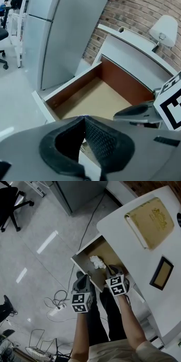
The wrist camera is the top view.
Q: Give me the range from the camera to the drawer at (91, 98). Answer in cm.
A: 34.5
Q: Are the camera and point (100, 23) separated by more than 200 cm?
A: No.
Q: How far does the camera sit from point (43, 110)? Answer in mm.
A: 148
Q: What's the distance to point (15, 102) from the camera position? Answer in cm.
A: 54.0
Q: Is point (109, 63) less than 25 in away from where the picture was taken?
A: Yes.
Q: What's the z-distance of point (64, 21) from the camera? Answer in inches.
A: 15.6
